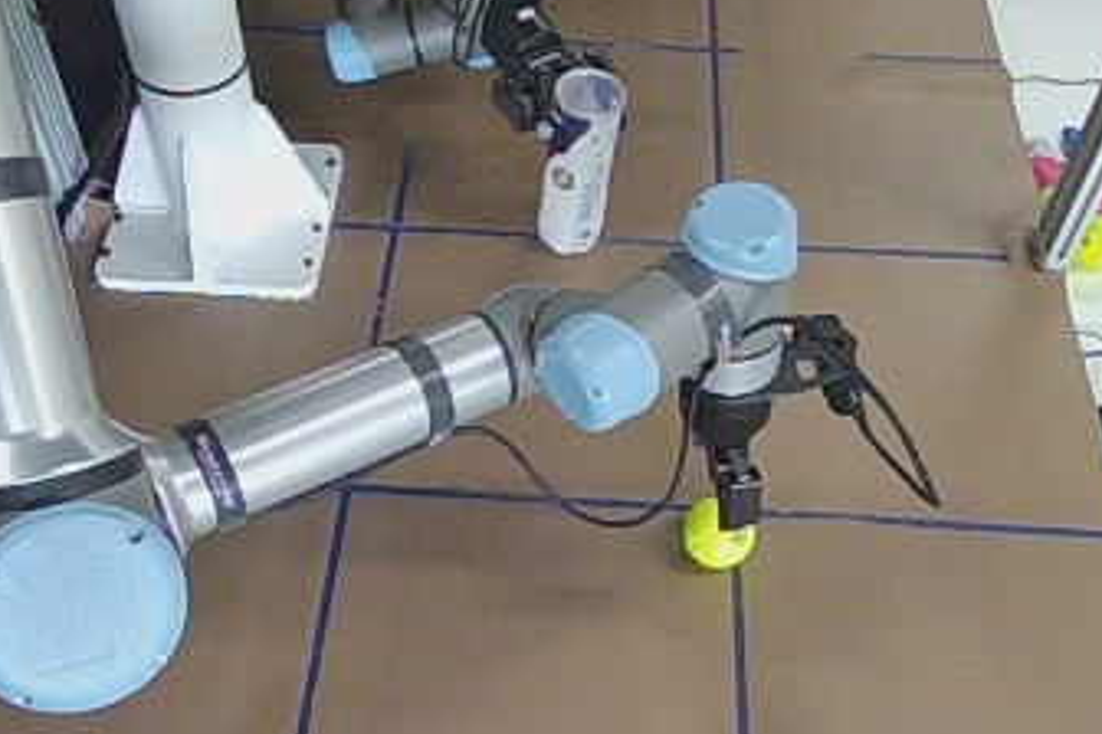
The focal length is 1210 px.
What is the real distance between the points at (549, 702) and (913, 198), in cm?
84.4
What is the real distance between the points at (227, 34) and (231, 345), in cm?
32.6
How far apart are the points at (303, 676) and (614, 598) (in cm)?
30.7
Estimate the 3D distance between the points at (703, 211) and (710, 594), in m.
0.47
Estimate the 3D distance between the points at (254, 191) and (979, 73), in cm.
99.8
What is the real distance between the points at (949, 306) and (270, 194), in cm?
80.3
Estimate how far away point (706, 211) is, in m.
0.81
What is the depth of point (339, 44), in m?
1.46
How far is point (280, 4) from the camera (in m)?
1.76
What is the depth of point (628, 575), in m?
1.19
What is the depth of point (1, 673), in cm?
61.5
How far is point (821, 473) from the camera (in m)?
1.26
